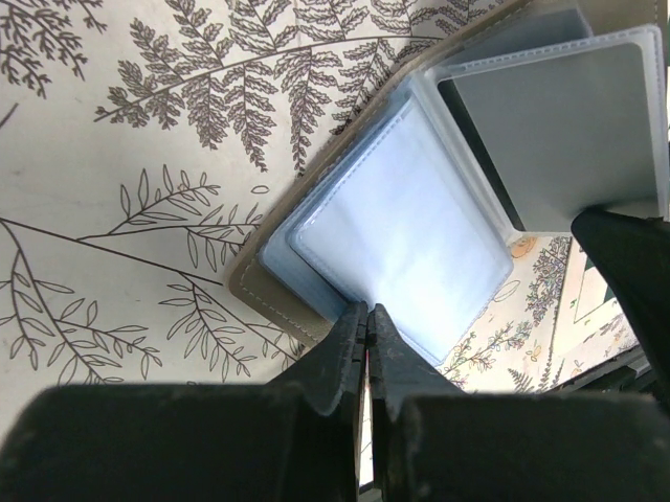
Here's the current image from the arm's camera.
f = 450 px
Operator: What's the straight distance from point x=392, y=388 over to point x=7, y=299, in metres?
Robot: 0.084 metres
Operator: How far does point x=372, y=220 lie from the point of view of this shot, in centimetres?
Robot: 13.8 centimetres
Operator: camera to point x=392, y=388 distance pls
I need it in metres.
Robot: 0.077 metres
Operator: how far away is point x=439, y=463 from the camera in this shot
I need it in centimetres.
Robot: 3.0 centimetres
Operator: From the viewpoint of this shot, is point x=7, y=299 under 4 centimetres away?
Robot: nope
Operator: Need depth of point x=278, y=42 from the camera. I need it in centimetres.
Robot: 11.4 centimetres
